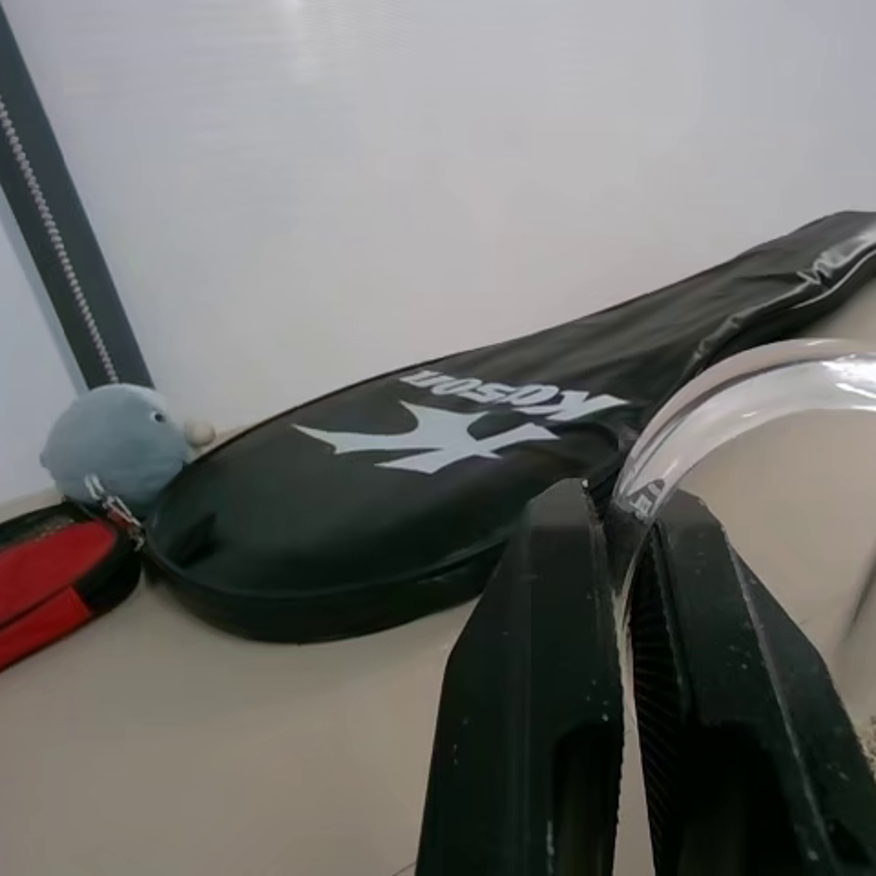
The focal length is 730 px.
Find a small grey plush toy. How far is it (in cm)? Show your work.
Position in the image: (119, 438)
Edge pixels: (73, 498), (161, 399)
Apparent span = sqrt((161 - 73)^2 + (498 - 399)^2) = 132 px
Real span ≈ 6.5 cm
Depth = focal length * real span / apparent span = 730 * 6.5 / 132 = 35.9 cm
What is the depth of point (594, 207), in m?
0.809
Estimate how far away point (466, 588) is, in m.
0.274
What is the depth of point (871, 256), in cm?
55.8
